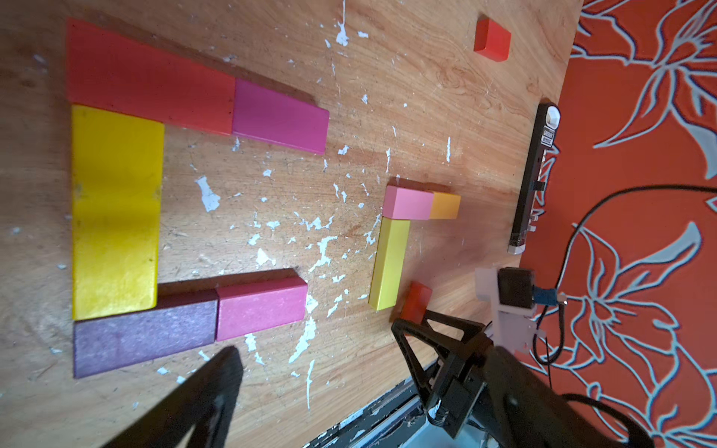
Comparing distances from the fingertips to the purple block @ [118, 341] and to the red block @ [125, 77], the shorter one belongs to the purple block.
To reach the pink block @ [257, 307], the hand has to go left.
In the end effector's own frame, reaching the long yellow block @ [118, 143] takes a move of 10.8 centimetres left, 6.5 centimetres up and 5.0 centimetres forward.
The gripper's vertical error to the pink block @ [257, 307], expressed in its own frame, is 3.9 centimetres down.
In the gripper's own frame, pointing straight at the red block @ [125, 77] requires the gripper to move up.
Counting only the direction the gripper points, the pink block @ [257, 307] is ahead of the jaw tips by 6.2 centimetres.
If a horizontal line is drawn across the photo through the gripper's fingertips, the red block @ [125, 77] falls above it.
